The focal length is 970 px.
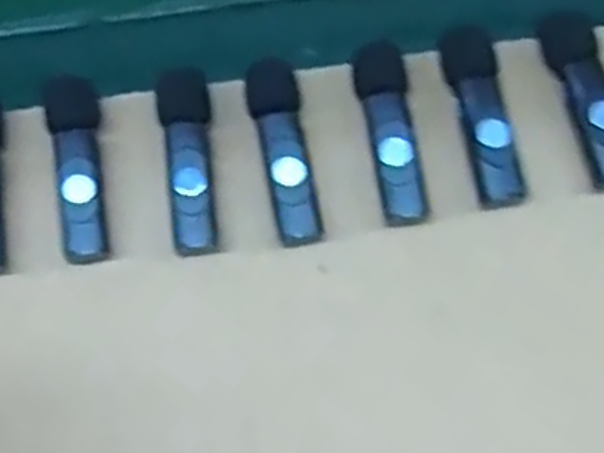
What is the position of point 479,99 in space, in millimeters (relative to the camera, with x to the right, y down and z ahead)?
(60, -43, 331)

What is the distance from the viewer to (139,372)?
31.7cm

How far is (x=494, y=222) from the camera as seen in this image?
1.076ft

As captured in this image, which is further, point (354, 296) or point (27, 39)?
point (27, 39)

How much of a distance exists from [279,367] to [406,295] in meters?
0.048

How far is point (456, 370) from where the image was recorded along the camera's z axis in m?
0.313

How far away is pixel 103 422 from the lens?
1.026 ft

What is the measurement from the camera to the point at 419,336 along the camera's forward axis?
0.316 metres

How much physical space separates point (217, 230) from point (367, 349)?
62 mm

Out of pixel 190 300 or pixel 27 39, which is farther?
pixel 27 39

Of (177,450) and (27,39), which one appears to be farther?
(27,39)

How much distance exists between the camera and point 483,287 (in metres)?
0.322

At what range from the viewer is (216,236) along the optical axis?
325mm

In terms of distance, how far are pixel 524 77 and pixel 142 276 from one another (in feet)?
0.491

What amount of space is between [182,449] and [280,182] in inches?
3.56

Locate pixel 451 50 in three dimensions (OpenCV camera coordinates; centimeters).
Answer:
(5.2, -6.1, 33.8)

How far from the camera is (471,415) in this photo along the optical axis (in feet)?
1.011

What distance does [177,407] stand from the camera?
12.33 inches

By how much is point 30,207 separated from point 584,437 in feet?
0.628

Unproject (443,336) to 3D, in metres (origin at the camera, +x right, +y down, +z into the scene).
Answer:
(0.045, 0.035, 0.316)

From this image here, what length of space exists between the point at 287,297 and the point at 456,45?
10.6cm
